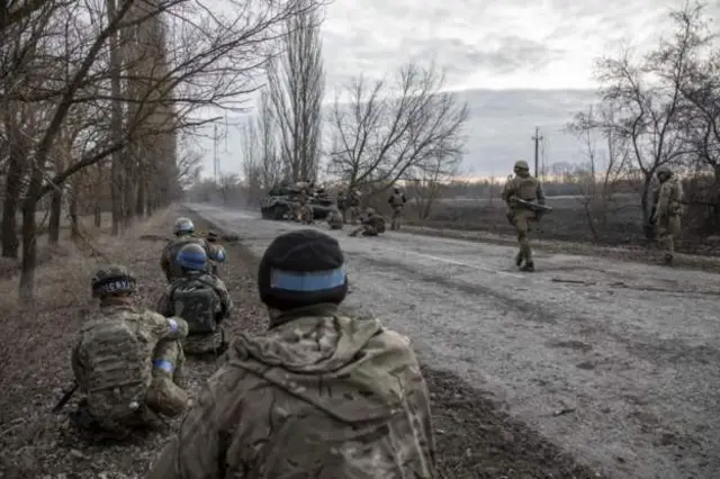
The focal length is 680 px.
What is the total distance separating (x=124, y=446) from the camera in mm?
4438

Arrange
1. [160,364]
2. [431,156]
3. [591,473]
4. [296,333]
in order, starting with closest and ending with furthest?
[296,333] → [591,473] → [160,364] → [431,156]

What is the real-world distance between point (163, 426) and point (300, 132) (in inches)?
1584

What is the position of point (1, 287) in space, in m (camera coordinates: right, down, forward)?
(-6.74, 0.90, 12.83)

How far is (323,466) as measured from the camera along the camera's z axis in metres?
1.56

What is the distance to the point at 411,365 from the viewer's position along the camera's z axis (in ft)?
5.69

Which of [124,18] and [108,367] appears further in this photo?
[124,18]

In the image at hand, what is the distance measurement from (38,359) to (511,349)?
4415 mm

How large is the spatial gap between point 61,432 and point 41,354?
2.25 m

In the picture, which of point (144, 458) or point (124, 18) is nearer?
point (144, 458)

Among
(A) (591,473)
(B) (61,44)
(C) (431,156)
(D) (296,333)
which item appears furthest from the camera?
(C) (431,156)

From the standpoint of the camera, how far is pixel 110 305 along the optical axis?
434 cm

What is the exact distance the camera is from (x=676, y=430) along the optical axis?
166 inches

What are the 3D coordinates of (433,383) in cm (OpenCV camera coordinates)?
(59, 115, 545)

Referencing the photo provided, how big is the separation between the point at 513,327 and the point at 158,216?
42940 mm

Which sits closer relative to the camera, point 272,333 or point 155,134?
point 272,333

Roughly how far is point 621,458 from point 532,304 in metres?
4.66

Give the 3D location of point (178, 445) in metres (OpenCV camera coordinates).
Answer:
(-0.44, 0.50, 1.66)

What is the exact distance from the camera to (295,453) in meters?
1.56

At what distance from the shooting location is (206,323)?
635 centimetres

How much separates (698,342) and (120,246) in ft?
54.8

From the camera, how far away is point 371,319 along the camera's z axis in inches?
68.9

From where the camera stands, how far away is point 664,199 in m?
12.9
